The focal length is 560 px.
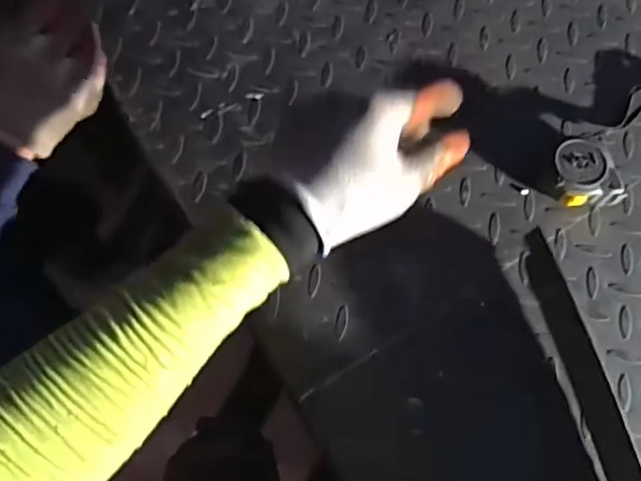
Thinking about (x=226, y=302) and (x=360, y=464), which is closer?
(x=226, y=302)

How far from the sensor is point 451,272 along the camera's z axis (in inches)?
19.16

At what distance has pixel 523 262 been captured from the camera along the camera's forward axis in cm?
49.3

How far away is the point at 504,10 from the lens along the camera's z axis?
0.60 meters

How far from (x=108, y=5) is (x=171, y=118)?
14.6cm

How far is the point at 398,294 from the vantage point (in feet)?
1.59

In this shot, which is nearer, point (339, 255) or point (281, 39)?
point (339, 255)

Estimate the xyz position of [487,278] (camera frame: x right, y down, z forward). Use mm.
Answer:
(148, 34, 496)

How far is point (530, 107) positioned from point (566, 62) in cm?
6.5

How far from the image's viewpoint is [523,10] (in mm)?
598

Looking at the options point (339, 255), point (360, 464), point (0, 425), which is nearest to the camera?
point (0, 425)

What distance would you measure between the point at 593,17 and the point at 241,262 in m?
0.49

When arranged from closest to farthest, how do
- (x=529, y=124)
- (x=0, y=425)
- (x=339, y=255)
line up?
(x=0, y=425), (x=339, y=255), (x=529, y=124)

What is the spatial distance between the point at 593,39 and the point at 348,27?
9.90 inches

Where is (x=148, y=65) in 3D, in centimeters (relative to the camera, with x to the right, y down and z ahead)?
(-16.9, -17.1, 55.5)

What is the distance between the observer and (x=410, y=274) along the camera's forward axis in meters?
0.49

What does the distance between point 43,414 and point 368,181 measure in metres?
0.23

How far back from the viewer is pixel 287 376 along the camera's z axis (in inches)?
18.16

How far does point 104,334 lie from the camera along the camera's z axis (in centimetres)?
32.4

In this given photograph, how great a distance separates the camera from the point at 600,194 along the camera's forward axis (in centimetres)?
49.6

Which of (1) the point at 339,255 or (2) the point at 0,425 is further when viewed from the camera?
(1) the point at 339,255

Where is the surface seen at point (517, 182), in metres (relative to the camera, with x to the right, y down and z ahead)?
(0.185, -0.054, 0.529)

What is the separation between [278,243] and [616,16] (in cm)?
48.3
